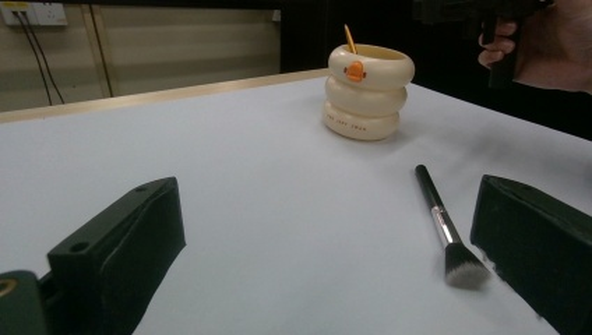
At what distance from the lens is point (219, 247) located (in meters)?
0.213

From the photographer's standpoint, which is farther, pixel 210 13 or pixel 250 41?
pixel 250 41

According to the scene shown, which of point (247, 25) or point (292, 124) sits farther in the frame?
point (247, 25)

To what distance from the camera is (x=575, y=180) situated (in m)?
0.343

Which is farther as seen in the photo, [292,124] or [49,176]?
[292,124]

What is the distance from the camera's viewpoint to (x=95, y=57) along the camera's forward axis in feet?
4.125

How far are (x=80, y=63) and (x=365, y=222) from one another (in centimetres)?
143.3

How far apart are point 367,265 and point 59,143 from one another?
0.318 metres

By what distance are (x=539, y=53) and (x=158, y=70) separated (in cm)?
150.7

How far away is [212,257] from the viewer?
206 mm

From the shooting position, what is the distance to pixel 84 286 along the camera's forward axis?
0.056 metres

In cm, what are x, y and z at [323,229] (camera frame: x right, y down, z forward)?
(2.2, 4.9, 24.0)

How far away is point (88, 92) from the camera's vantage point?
1.294 m

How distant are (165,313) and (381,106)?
0.292 metres

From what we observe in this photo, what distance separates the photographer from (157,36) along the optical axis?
1392 mm

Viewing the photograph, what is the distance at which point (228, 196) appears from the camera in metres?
0.262

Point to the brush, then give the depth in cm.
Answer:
(441,225), 24.5 cm

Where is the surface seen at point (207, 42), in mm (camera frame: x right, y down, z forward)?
(-460, -652, 1566)
